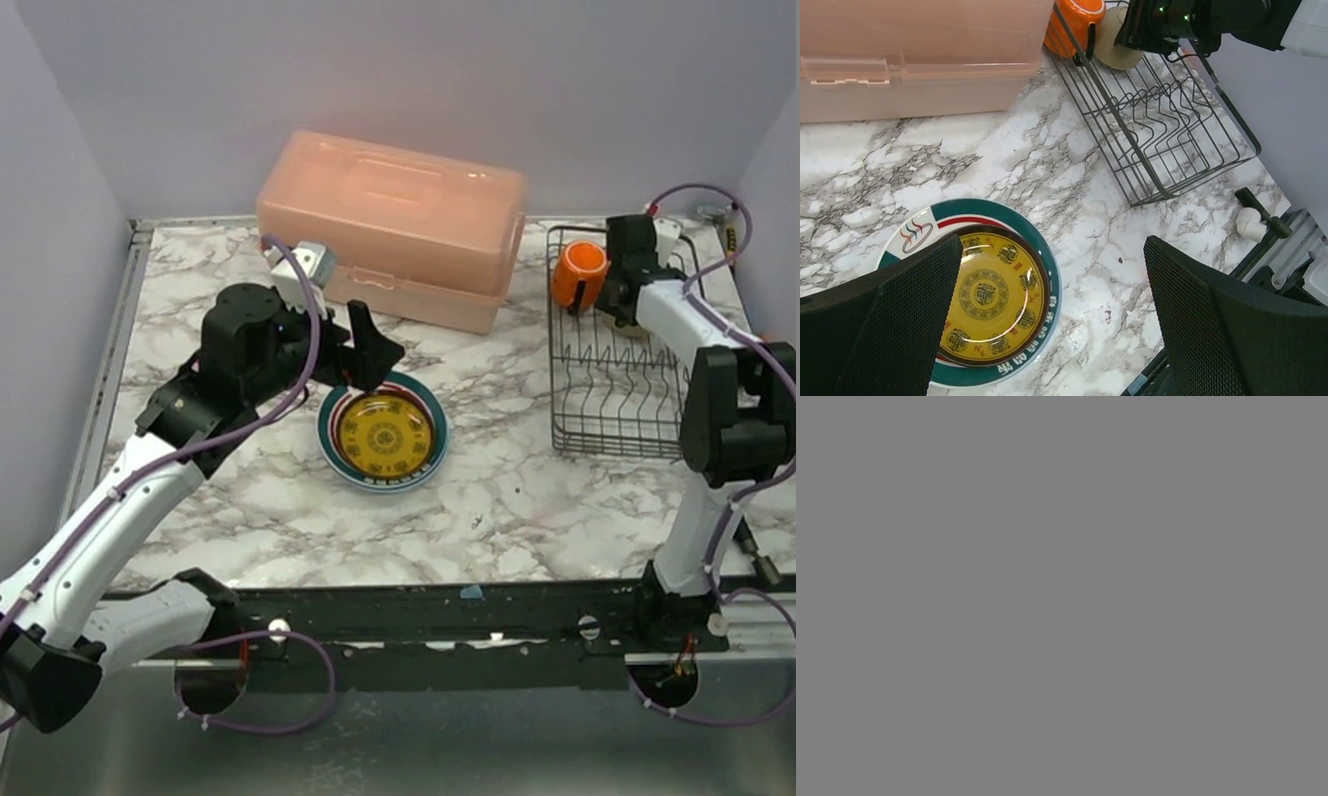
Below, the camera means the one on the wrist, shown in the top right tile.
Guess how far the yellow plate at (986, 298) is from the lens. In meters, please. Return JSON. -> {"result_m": 0.358}
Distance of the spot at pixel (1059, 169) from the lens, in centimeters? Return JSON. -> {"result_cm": 50.5}
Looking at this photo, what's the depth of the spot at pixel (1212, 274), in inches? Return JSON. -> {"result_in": 3.8}
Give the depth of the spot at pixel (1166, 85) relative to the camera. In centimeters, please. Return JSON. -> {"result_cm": 67.2}
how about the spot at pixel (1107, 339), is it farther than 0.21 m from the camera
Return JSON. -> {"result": true}
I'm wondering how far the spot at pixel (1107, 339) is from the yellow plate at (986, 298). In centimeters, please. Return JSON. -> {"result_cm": 18.9}
